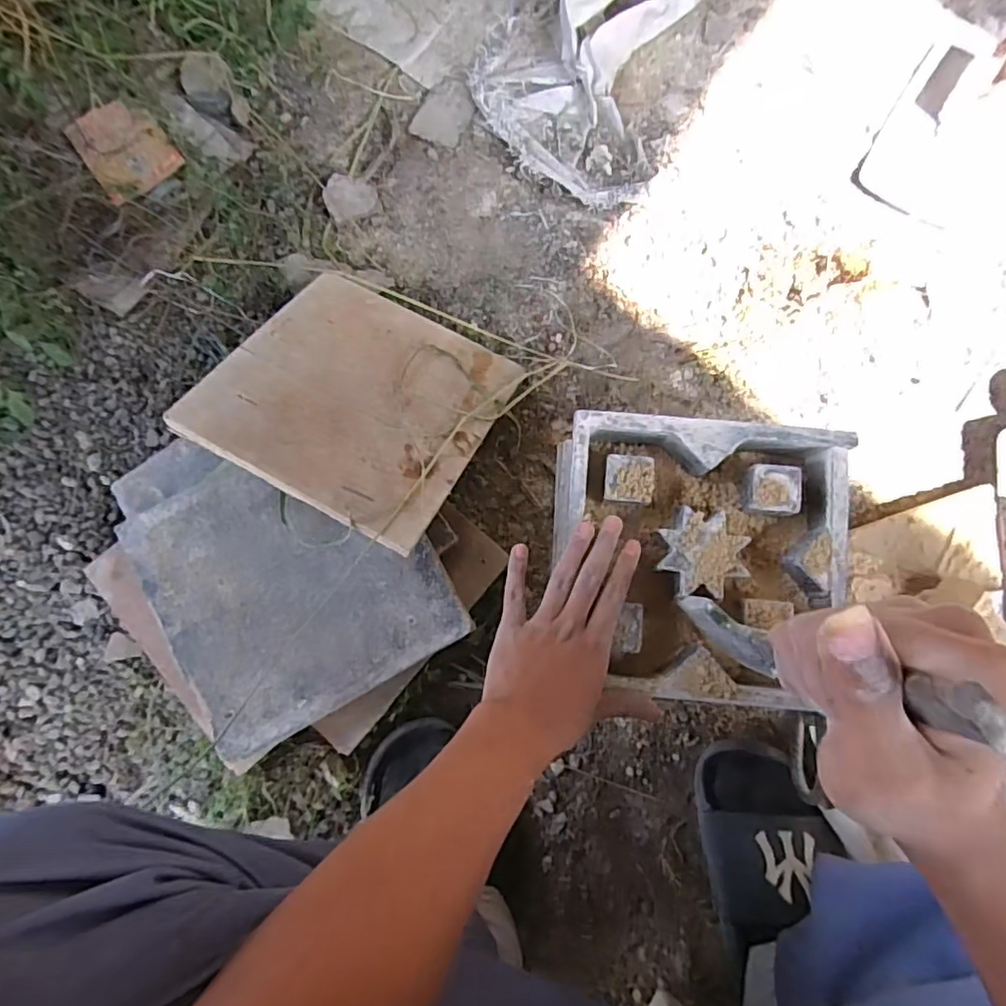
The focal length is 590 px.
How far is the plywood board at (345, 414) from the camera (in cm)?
56.7
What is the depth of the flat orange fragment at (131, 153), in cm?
63.1
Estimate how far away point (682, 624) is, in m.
0.477
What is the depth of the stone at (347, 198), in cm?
65.9
